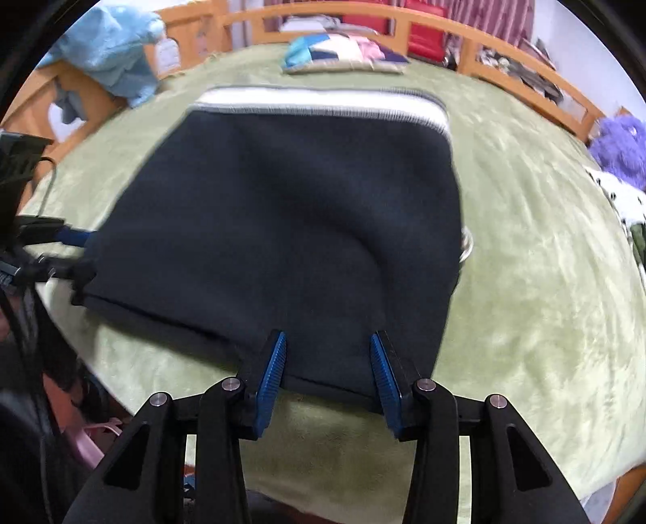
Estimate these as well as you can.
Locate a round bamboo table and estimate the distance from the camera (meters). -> This photo doesn't show any round bamboo table.
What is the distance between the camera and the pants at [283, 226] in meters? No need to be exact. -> 0.14 metres
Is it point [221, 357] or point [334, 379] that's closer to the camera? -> point [334, 379]
